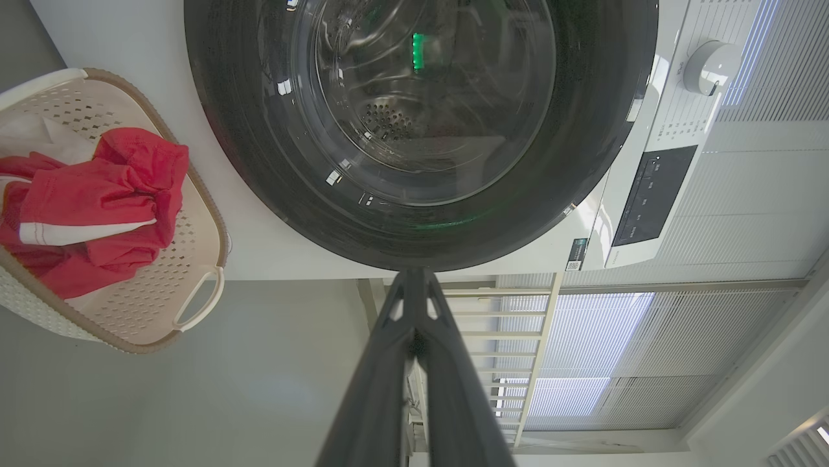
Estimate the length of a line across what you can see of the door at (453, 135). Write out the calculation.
Actual size: about 44.8 cm
Edges: (215, 135), (622, 135)
Size in the image = 622 - 215 = 407 px
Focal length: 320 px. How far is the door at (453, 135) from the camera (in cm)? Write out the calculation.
Distance from the camera = focal length * actual size / size in the image = 320 * 44.8 / 407 = 35.2 cm
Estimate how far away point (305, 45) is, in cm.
35.5
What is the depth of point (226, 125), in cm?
35.1
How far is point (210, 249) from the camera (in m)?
0.47
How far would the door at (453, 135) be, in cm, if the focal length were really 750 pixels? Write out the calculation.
Distance from the camera = focal length * actual size / size in the image = 750 * 44.8 / 407 = 82.6 cm
